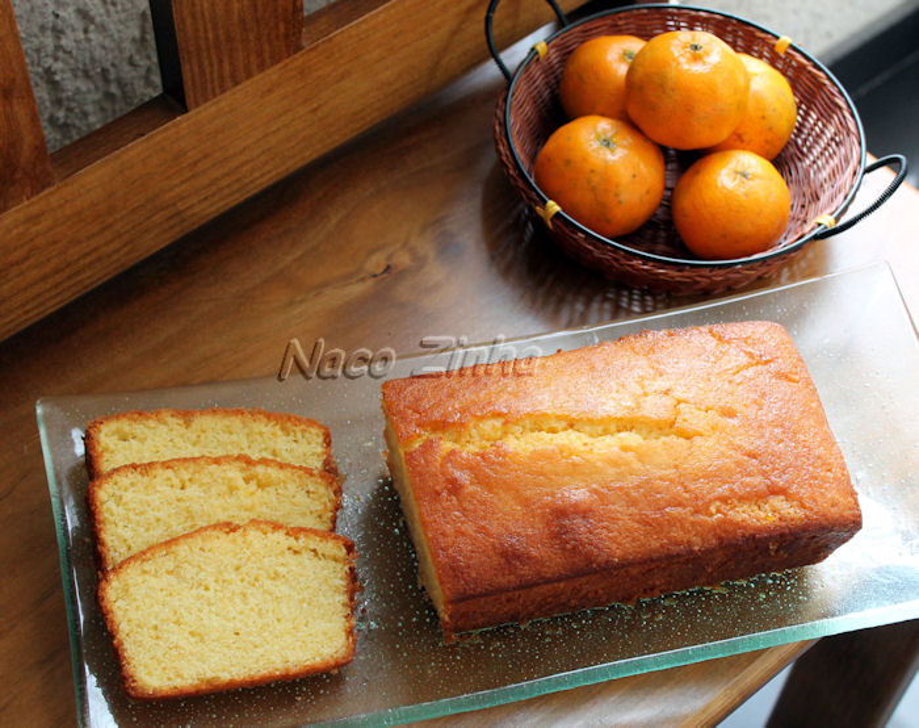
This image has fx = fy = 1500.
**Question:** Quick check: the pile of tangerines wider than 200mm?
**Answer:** No.

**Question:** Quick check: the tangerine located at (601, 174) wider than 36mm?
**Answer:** Yes.

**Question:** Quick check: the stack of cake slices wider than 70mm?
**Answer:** Yes.

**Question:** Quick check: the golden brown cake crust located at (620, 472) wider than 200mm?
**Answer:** No.

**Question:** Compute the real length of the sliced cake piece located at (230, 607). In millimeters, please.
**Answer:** Roughly 102mm at its longest.

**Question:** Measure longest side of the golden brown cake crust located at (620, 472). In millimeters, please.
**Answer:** 181mm, roughly.

